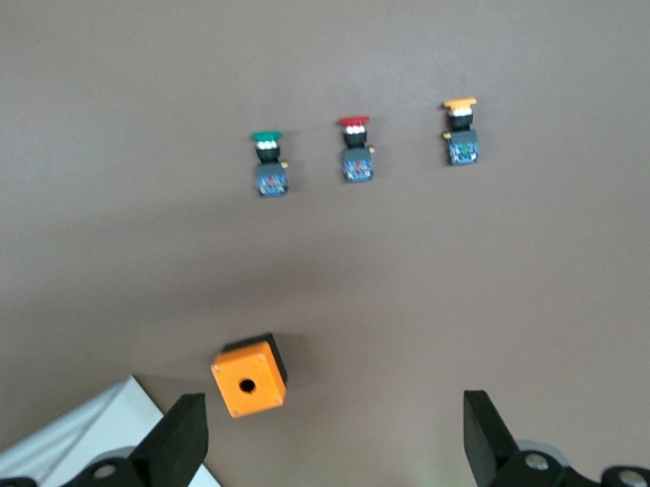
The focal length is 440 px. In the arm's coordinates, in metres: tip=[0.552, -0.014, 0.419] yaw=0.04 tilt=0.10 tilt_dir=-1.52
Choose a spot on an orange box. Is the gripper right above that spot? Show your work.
Orange box: pixel (249, 371)
Spot straight below the gripper: (351, 216)
Gap right in the image: about -0.133 m
Gap up in the image: about -0.188 m
Image right, in the arm's axes = (cos(yaw), sin(yaw)) = (cos(0.04), sin(0.04)) = (0.999, 0.040)
Image up, in the arm's axes = (-sin(yaw), cos(yaw)) = (-0.040, 0.999)
Move = gap right * image right + gap up * image up = -0.133 * (0.999, 0.040) + (-0.188) * (-0.040, 0.999) = (-0.125, -0.193) m
New position = tip + move = (0.552, -0.014) + (-0.125, -0.193) = (0.427, -0.207) m
Length of the move = sqrt((-0.125)^2 + (-0.193)^2) = 0.230 m
Lined up (within 0.02 m)? 0.230 >= 0.02, so no
